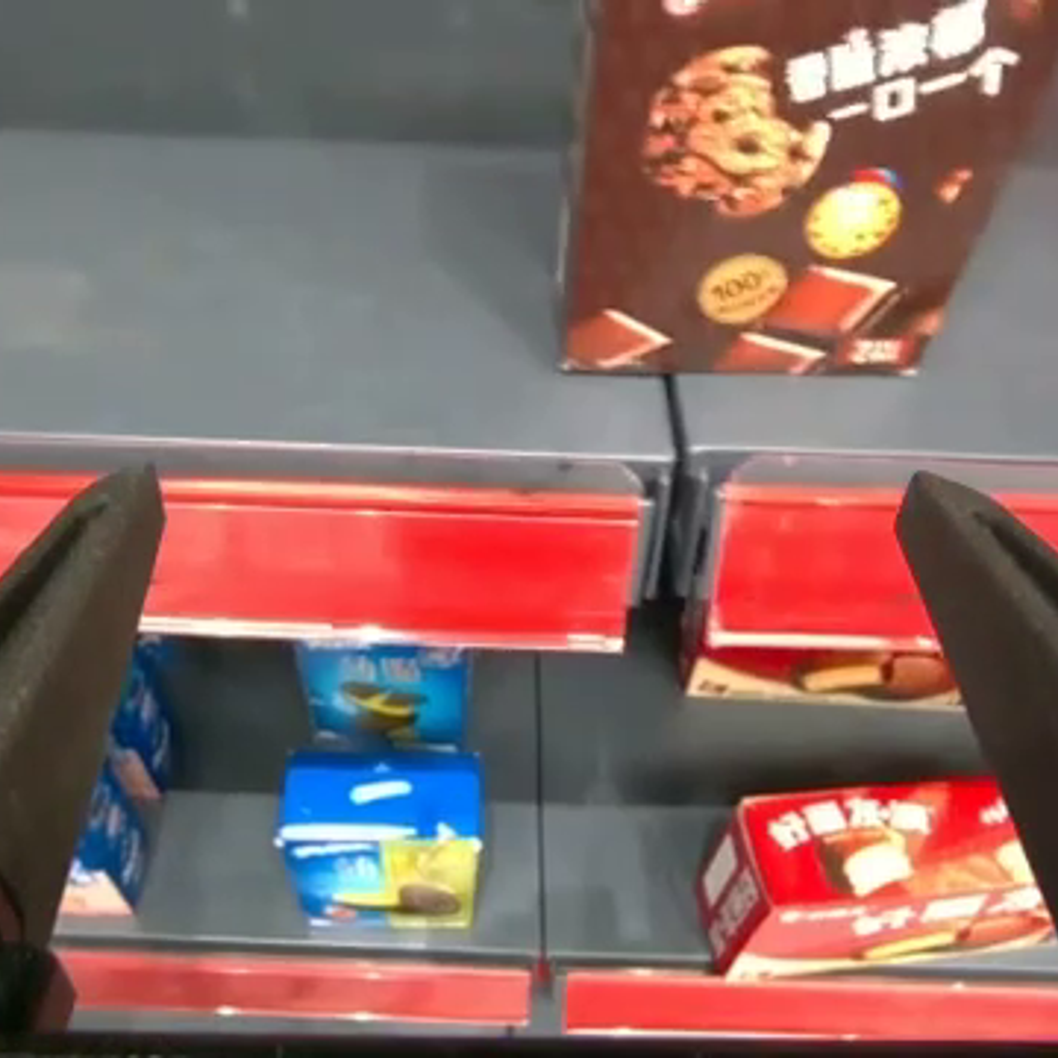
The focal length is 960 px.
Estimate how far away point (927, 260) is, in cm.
21.0
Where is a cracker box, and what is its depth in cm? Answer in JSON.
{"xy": [868, 877], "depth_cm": 48.2}
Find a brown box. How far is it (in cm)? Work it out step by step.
Position in the image: (803, 121)
Opposite edges: (574, 186), (997, 186)
Size in the image = 997 - 574 = 423 px
Physical size ≈ 8.7 cm
Depth = focal length × physical size / size in the image = 960 × 8.7 / 423 = 19.7 cm
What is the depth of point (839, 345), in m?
0.228
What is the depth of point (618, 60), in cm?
17.8
